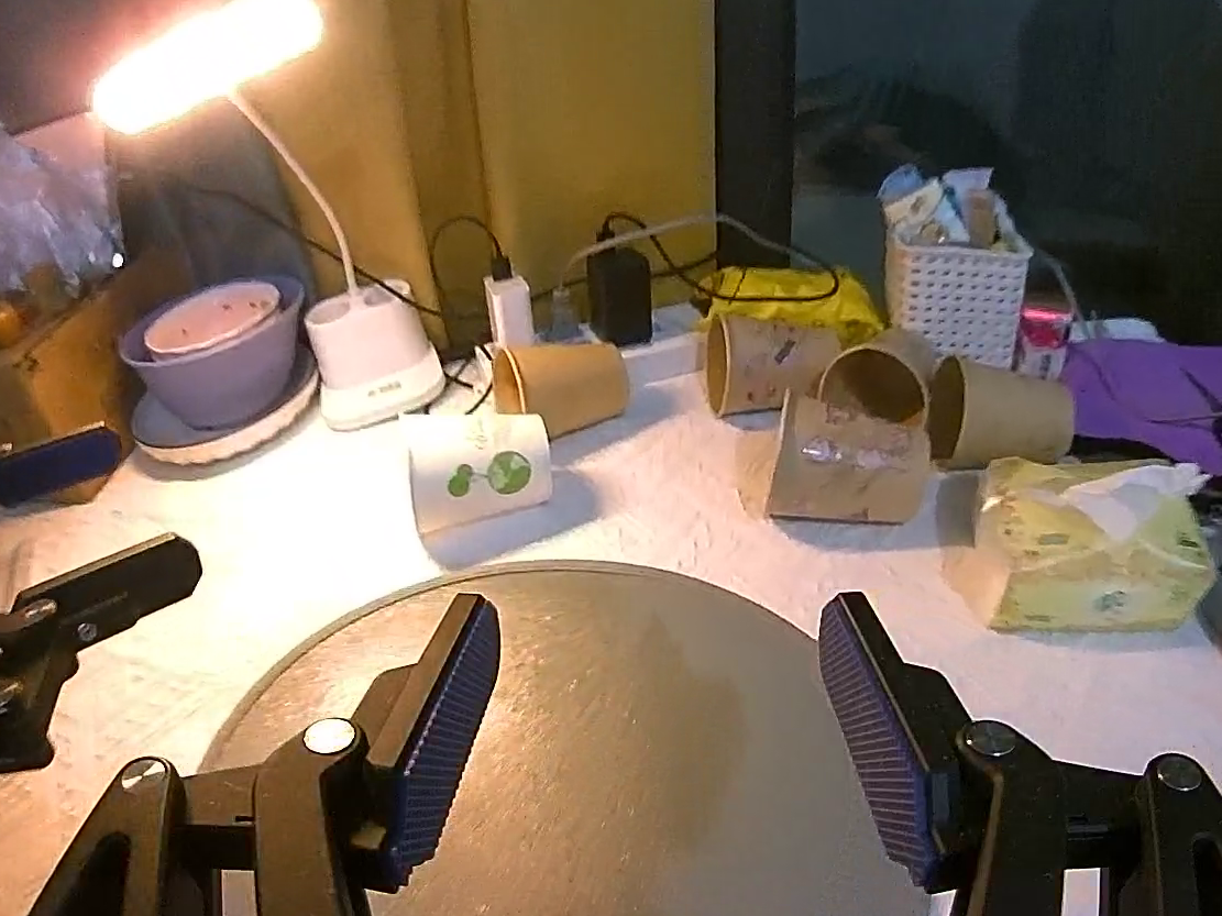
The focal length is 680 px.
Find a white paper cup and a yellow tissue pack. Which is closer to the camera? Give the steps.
White paper cup: pixel (481, 464), depth ≈ 35.9 cm
Yellow tissue pack: pixel (1110, 553), depth ≈ 26.1 cm
Comparison: 26.1 < 35.9
Answer: yellow tissue pack
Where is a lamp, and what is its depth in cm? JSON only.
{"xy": [371, 345], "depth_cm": 49.6}
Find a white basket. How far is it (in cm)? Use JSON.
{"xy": [957, 295], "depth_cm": 43.9}
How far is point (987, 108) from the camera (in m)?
0.55
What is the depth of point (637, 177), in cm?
48.5
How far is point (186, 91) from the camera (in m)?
0.28
